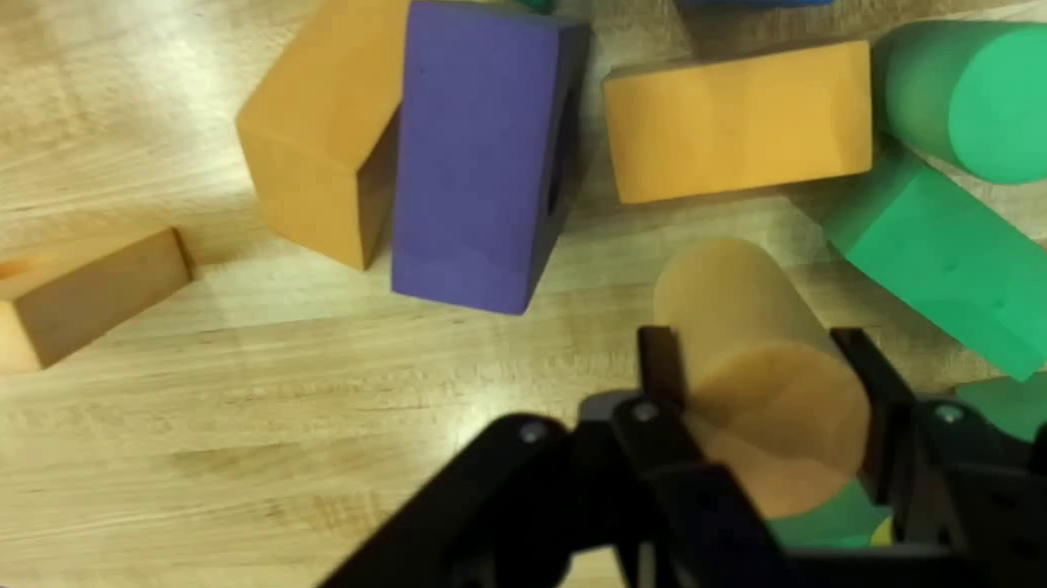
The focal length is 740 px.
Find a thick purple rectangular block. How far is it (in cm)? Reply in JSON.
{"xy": [494, 58], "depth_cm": 17.2}
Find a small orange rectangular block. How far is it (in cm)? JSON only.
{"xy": [61, 289], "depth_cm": 21.8}
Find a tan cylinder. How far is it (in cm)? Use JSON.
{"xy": [779, 409], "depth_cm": 14.2}
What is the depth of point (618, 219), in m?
0.26
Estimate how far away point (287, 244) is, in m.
0.27
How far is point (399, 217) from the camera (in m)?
0.19
